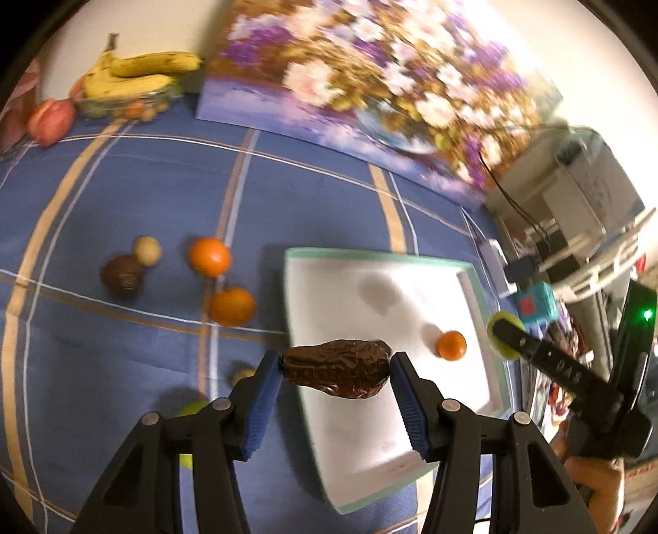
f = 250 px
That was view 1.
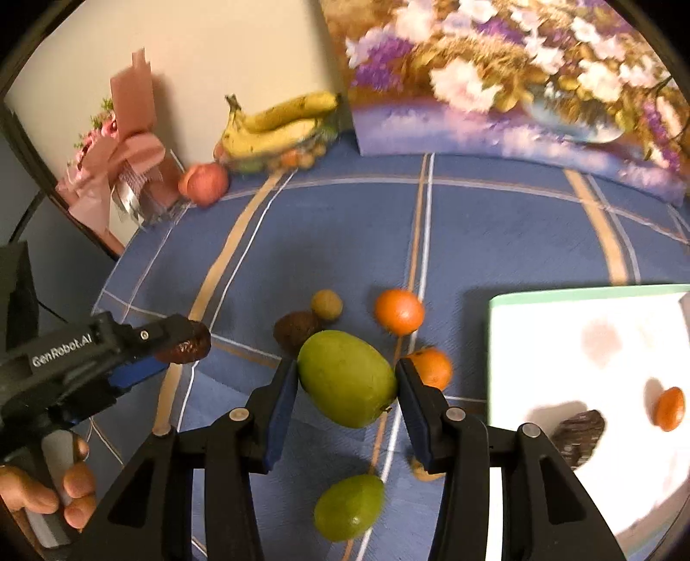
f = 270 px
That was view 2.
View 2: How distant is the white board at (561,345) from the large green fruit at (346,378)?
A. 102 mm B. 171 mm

B

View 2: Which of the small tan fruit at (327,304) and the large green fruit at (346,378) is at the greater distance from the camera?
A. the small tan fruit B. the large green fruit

A

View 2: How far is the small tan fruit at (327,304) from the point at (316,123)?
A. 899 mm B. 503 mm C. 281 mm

C

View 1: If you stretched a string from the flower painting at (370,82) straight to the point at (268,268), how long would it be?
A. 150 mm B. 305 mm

B

